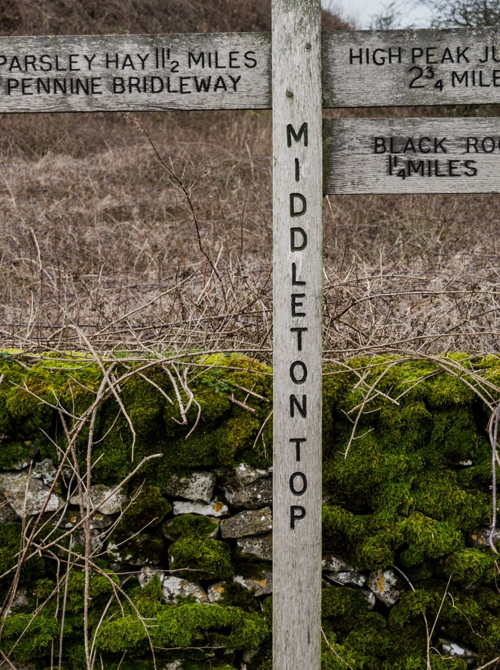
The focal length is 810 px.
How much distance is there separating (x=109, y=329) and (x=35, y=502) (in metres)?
0.89

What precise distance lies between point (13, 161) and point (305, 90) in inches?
355

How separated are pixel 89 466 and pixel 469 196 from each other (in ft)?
26.4

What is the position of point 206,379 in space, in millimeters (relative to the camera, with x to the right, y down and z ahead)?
(-163, 165, 3085)

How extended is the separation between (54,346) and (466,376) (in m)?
1.78

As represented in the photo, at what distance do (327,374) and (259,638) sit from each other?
3.15ft

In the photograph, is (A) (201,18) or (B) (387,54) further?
(A) (201,18)

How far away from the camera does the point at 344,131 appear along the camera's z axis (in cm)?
256

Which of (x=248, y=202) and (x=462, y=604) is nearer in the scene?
(x=462, y=604)

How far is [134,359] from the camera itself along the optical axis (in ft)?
10.4

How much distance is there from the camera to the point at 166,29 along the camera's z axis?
1660cm

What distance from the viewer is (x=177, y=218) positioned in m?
9.14

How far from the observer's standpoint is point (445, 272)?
517 cm

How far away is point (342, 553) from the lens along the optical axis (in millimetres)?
2992

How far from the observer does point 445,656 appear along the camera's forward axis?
9.58ft

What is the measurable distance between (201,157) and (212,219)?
3351 millimetres

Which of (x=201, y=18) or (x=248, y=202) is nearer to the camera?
(x=248, y=202)

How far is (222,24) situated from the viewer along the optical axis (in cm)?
1818

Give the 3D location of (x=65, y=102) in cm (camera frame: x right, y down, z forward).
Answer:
(-61, -77, 266)

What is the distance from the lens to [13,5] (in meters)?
15.1

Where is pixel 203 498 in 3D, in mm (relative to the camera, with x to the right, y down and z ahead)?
(-165, 590, 3006)

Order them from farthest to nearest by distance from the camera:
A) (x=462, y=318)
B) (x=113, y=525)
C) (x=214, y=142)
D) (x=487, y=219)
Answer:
(x=214, y=142) > (x=487, y=219) > (x=462, y=318) > (x=113, y=525)

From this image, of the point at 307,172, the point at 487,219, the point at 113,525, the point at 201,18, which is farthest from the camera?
the point at 201,18
